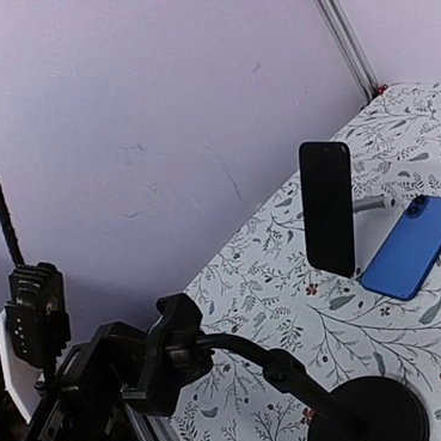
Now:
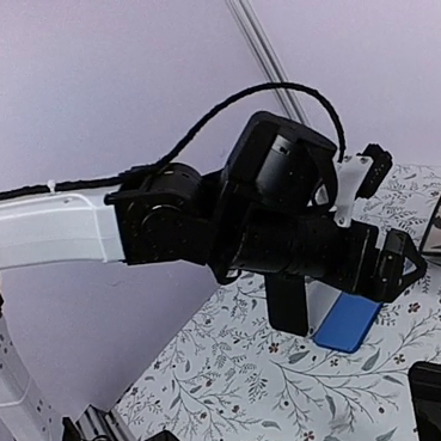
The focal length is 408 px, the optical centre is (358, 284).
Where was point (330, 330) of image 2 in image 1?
[381, 271]
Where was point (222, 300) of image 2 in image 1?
[254, 231]
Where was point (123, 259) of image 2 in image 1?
moved
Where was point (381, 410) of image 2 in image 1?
out of view
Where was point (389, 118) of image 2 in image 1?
out of view
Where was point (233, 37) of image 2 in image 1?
out of view
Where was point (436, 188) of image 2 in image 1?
out of view
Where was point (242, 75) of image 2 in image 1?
out of view
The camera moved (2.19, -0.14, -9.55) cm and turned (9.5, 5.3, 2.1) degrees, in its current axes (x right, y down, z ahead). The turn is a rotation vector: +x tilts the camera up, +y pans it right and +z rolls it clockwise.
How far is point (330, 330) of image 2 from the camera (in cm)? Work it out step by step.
Same point in image 1: (381, 271)
Lens distortion: small
With the camera's turn undone = (381, 271) rotated by (-9.5, -5.3, -2.1) degrees = (344, 339)
Shift in x = 344 − 330 = 14 px
Pixels from centre = 344 − 358 = -14 px
Depth = (focal length × move right − pixels from centre × move ahead) / shift = (408 × 2.19 − (-14) × (-9.55)) / 14 = (893.52 − 133.7) / 14 = 759.82 / 14 = 54.3 cm
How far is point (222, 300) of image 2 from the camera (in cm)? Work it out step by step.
Same point in image 1: (254, 231)
Lens distortion: too large to triangulate
Depth ≈ 70.8 cm
